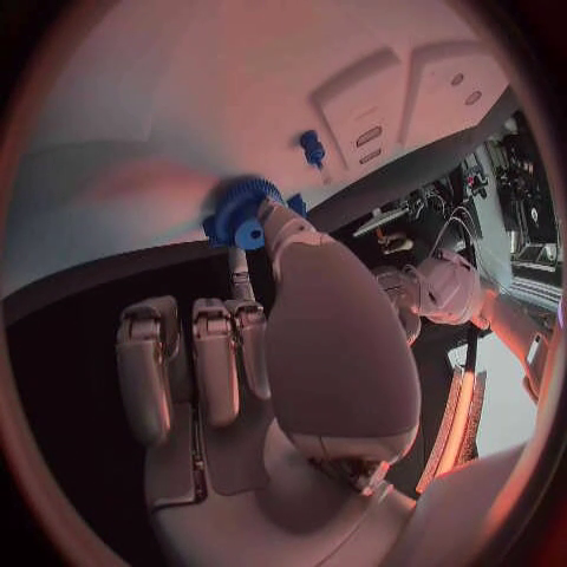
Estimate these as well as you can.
Q1. What's nearer the camera in this picture, point (333, 111) or point (390, 156)?
A1. point (333, 111)

Q2. hey which is further back, point (338, 150) or point (149, 176)
A2. point (338, 150)

Q3. Has point (281, 155) got more than 140 millimeters of space between it and the camera?
A3. no

Q4. Estimate the camera's range to point (281, 181). Give it in millimeters.
A4. 136

Q5. What's the length of the vector from point (281, 181) to point (149, 176) (millimeters)?
A5. 108

